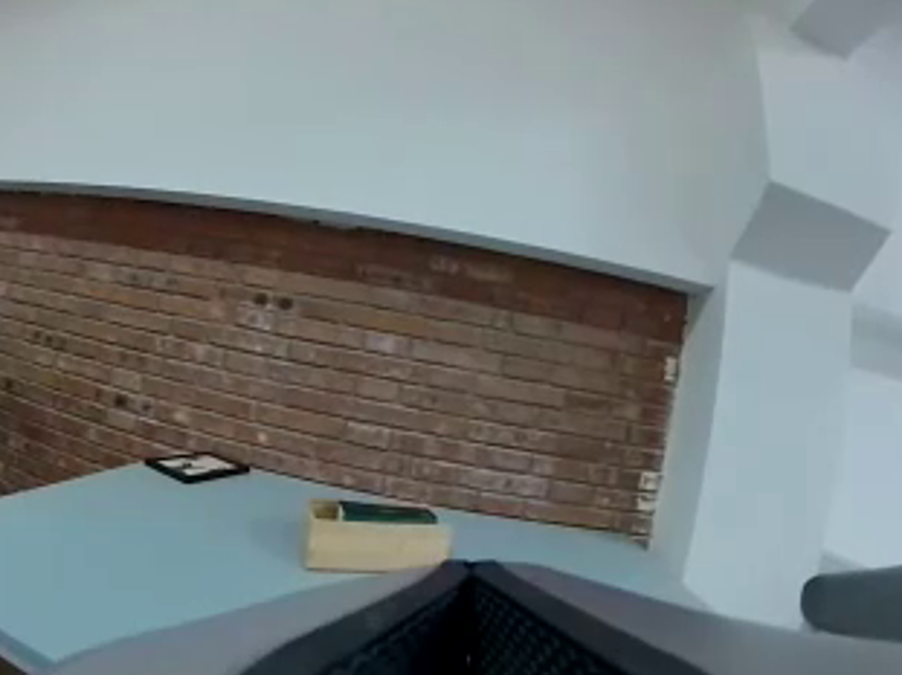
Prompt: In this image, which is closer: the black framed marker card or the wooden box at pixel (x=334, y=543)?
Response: the wooden box

